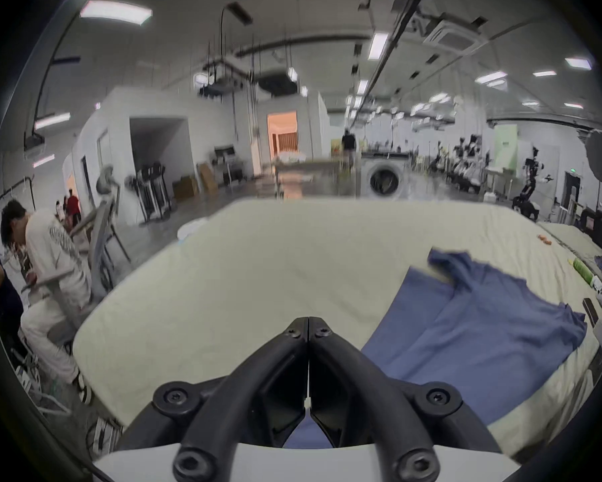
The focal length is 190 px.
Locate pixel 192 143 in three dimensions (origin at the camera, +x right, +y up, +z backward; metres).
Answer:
(-3.096, 2.741, -4.320)

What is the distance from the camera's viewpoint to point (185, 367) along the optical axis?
22.3 centimetres

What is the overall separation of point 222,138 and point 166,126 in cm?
201.6

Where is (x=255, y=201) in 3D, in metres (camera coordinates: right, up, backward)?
(-0.268, 0.234, -1.080)

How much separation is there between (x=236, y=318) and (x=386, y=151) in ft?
7.216

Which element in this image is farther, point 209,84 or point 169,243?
point 209,84

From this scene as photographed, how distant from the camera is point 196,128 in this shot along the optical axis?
433.4 centimetres

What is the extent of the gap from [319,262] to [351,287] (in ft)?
0.392

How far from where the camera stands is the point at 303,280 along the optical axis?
1.377 ft

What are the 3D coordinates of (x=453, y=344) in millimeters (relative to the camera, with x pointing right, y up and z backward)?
(260, -182, -223)

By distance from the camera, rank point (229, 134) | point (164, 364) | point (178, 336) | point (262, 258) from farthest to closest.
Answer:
1. point (229, 134)
2. point (262, 258)
3. point (178, 336)
4. point (164, 364)

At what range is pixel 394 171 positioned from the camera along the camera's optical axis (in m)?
1.929

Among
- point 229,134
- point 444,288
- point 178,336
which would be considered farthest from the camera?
point 229,134

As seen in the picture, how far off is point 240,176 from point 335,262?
620.6 centimetres

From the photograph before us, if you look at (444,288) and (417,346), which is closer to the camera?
(417,346)

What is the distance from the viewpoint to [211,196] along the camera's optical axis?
435.3 centimetres

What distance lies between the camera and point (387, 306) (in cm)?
32.9

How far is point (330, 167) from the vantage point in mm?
2055

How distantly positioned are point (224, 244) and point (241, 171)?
20.089 feet

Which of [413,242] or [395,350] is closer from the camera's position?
[395,350]

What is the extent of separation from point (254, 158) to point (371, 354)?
7101 mm

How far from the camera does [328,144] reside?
6.998m

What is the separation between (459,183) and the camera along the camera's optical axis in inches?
140.80
